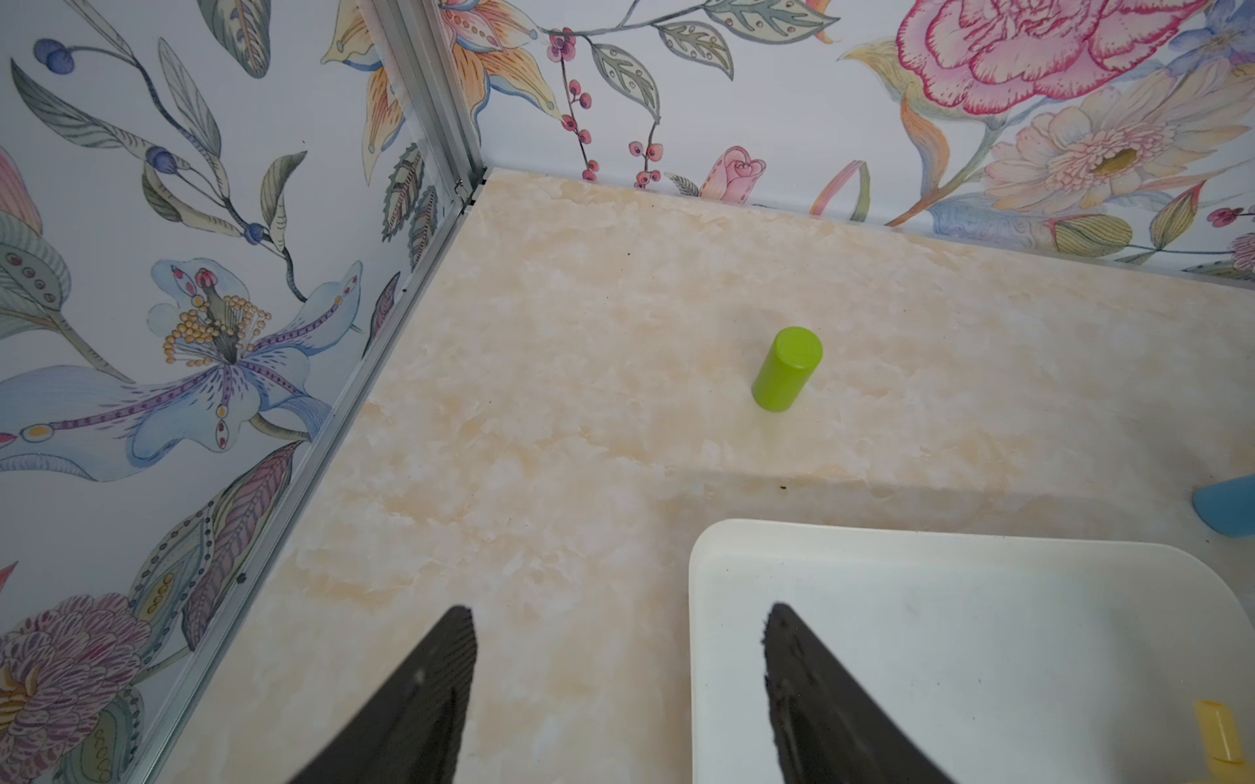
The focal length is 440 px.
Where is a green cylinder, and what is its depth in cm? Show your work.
Position in the image: (786, 370)
Opposite edges: (767, 410), (808, 329)
Size in the image = √((808 - 767)² + (410 - 329)²) = 91 px
Physical size ≈ 6.1 cm
Distance from the camera = focal length × physical size / size in the image = 440 × 6.1 / 91 = 29.5 cm
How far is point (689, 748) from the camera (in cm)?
22.4
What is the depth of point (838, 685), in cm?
7.0
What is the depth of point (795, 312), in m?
0.352
